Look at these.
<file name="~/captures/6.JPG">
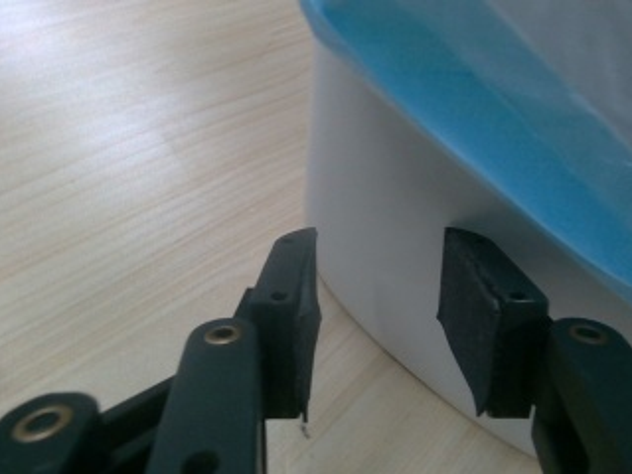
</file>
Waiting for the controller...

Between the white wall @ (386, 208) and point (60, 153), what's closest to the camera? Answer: the white wall @ (386, 208)
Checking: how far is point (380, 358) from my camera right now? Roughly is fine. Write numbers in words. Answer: seventeen centimetres
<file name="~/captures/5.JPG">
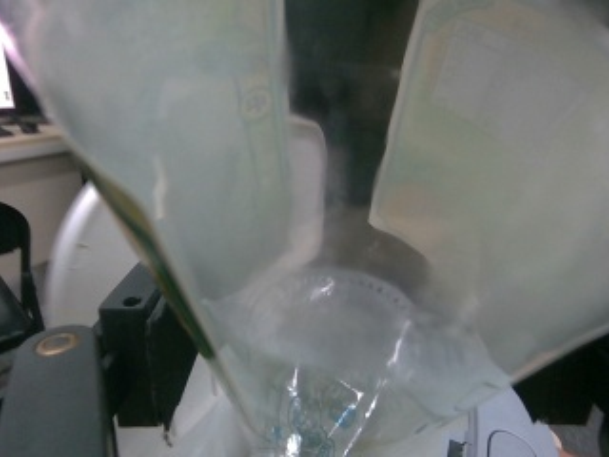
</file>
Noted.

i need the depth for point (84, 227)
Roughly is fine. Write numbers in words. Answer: twelve centimetres
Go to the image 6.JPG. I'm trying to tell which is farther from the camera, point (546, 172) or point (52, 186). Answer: point (52, 186)
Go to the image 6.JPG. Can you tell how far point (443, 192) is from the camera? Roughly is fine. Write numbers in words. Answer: nine centimetres
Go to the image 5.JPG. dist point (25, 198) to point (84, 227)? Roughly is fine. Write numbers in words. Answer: one hundred sixty-one centimetres
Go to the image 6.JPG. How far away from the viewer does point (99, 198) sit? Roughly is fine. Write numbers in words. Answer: twenty-one centimetres
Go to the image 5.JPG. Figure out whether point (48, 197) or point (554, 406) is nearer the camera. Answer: point (554, 406)
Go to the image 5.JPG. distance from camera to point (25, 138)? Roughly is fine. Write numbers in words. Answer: one hundred thirty-nine centimetres
